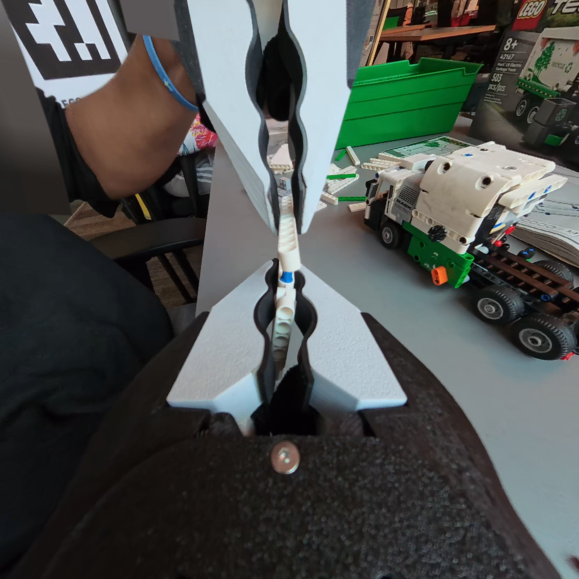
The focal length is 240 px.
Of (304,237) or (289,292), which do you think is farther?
(304,237)

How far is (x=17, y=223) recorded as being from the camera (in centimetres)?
21.2

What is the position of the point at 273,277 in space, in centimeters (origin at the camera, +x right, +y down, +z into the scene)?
(-0.8, -0.6, 12.1)

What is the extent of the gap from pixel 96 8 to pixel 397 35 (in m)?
3.556

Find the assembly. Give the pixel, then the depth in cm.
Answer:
(286, 247), 9.9 cm

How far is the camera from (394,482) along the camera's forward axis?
0.046 meters

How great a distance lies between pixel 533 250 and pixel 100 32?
0.685 m

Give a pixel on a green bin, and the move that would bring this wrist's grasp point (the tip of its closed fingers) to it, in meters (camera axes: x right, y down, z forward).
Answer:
[407,100], offset (0.216, -0.331, 0.292)

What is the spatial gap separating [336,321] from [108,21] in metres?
0.653

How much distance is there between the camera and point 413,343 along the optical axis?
0.190 meters

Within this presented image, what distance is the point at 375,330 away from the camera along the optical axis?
8.6 centimetres

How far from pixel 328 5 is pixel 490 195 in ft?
0.464

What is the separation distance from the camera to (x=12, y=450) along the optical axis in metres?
0.157

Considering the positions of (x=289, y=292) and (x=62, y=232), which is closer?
(x=289, y=292)

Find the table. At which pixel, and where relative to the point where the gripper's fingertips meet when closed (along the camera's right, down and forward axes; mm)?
(391, 313), offset (90, 36, 59)

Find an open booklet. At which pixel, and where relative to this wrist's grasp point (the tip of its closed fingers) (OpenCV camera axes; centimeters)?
(548, 228), offset (25.7, -4.5, 8.8)

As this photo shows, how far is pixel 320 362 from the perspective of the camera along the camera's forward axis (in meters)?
0.074

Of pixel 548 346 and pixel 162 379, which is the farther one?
pixel 548 346

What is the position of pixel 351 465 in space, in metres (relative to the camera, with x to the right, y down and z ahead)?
(0.012, 0.035, 0.048)

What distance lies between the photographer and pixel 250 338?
83 mm

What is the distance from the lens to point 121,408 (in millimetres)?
63
